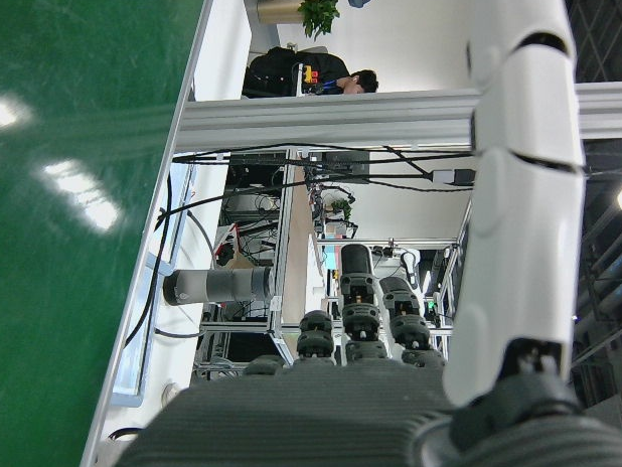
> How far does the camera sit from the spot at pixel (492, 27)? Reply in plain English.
The camera sees the spot at pixel (492, 27) at a depth of 8.8 cm.
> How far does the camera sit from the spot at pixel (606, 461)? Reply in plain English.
The camera sees the spot at pixel (606, 461) at a depth of 6.7 cm.
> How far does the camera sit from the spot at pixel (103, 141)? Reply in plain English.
The camera sees the spot at pixel (103, 141) at a depth of 28.5 cm.
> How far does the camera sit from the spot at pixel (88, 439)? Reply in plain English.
The camera sees the spot at pixel (88, 439) at a depth of 26.6 cm.
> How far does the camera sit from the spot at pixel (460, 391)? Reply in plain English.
The camera sees the spot at pixel (460, 391) at a depth of 8.1 cm.
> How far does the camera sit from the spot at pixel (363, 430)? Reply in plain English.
The camera sees the spot at pixel (363, 430) at a depth of 8.3 cm.
